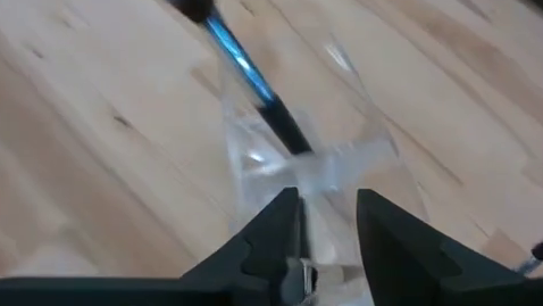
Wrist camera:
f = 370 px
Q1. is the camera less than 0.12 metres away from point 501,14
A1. No.

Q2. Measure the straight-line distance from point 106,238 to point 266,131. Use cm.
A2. ~10.8 centimetres.

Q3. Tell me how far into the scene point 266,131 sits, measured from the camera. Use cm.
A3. ~23.1 centimetres.

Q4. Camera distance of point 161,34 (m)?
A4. ~0.250 metres.

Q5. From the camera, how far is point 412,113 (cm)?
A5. ~24.4 centimetres.

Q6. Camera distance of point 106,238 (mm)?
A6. ~207 millimetres.

